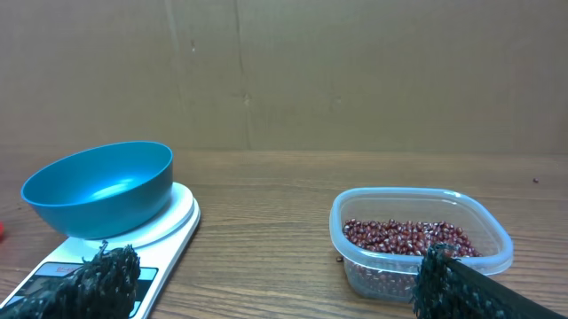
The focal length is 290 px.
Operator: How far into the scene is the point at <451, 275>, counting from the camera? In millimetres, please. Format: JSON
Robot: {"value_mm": 78}
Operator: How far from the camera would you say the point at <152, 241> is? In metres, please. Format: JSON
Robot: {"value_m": 0.341}
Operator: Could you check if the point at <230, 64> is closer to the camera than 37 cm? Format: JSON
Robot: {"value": false}
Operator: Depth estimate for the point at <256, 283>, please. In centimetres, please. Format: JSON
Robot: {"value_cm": 31.6}
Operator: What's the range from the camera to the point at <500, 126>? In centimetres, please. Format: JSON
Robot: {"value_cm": 54.8}
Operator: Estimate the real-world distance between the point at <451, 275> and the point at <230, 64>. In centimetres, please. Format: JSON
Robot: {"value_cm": 56.4}
